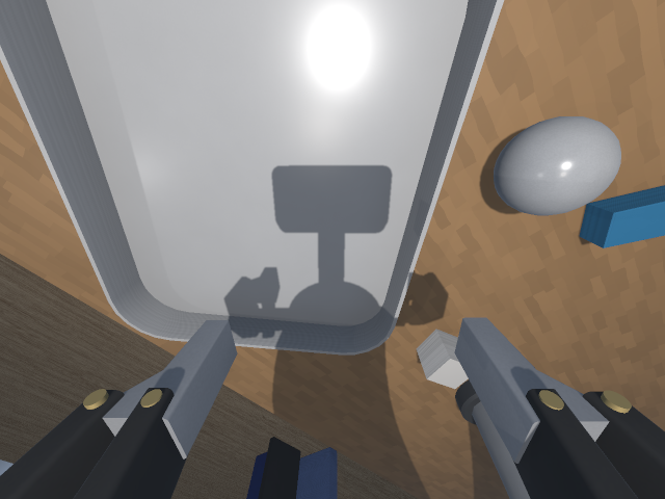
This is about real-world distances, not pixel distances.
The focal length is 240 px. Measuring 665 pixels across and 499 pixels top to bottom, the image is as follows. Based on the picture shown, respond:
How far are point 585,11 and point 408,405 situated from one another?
1.299 ft

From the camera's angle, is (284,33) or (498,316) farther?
(498,316)

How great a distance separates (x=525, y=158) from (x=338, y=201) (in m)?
0.116

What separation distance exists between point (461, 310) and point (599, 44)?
20.9 cm

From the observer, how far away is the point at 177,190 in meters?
0.183

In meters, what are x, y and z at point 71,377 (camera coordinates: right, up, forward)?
(-1.912, -0.939, 1.758)

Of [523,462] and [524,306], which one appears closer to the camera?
[523,462]

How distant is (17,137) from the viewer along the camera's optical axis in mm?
169

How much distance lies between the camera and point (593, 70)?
0.146 meters

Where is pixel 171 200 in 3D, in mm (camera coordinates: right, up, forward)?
(-124, 38, 186)

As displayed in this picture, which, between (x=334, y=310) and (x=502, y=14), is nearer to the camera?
(x=502, y=14)

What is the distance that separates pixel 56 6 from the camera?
0.133 m

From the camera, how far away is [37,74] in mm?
132

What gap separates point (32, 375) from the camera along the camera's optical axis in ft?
5.747

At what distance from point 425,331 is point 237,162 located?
0.785 ft

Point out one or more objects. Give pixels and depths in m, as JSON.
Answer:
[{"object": "cube", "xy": [442, 360], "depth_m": 0.231}, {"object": "ball", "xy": [557, 165], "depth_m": 0.125}, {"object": "block", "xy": [624, 218], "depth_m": 0.168}, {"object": "tray", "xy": [249, 152], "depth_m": 0.169}]

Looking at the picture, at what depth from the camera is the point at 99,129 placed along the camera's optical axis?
0.163 metres

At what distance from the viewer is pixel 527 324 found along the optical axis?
0.250 meters
